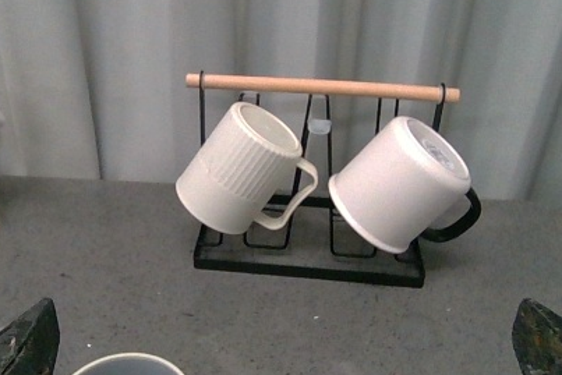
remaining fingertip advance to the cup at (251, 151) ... 34.2 cm
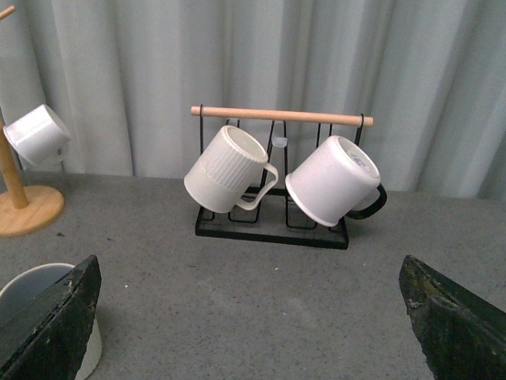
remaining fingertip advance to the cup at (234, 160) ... 33.7 cm
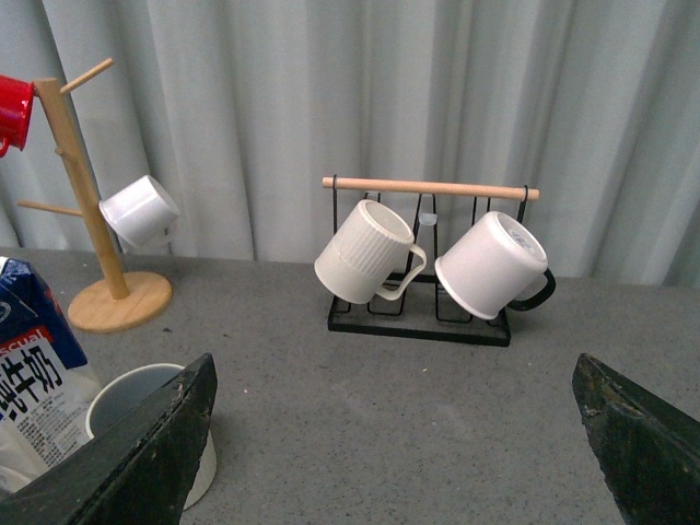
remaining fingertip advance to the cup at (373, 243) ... 33.8 cm
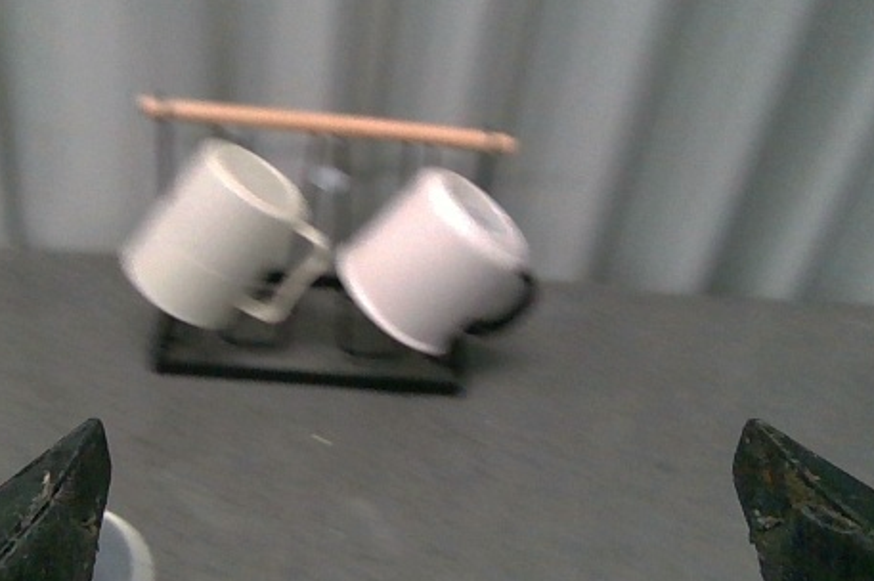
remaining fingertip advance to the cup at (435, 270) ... 32.4 cm
